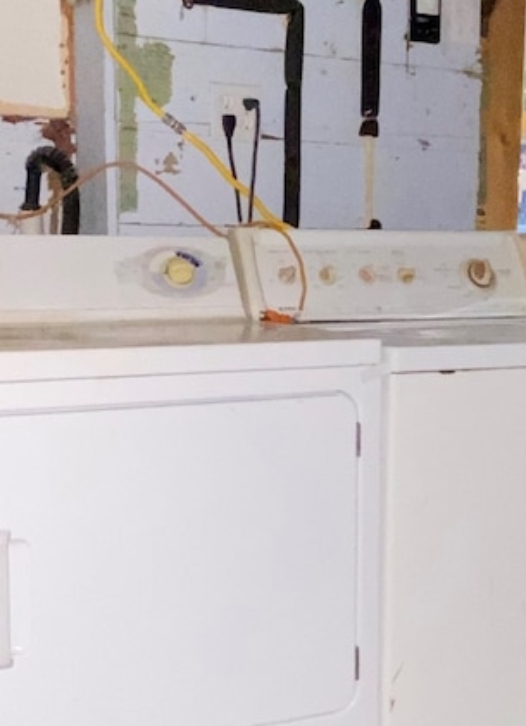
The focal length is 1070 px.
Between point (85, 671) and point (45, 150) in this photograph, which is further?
point (45, 150)

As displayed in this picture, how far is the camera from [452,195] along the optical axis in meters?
2.55

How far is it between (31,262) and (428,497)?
760 mm

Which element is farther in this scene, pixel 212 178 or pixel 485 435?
pixel 212 178

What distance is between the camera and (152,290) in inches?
73.7

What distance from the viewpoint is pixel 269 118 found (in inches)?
91.7

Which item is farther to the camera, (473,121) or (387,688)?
(473,121)

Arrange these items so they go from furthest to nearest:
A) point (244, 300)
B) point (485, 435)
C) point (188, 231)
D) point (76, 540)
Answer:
point (188, 231) → point (244, 300) → point (485, 435) → point (76, 540)

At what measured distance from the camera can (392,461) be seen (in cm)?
152

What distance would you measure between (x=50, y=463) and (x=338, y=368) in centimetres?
41

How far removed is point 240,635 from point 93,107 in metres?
1.16

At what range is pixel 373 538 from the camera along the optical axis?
1.52 m

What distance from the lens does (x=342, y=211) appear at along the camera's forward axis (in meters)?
2.41

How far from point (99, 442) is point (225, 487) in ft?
0.59

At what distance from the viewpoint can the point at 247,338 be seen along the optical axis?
152cm

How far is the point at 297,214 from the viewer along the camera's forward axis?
2312 mm

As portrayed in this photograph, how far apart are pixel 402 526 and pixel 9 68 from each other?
1.24 metres

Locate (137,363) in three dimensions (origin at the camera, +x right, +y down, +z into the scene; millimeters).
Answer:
(-157, 1, 1355)

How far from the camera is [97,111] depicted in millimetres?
2126

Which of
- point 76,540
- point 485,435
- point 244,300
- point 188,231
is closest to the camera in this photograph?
point 76,540

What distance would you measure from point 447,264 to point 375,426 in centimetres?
66

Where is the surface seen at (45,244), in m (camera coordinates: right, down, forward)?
(-0.36, -0.20, 1.81)

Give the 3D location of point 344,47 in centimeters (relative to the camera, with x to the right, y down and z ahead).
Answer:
(18, -69, 239)
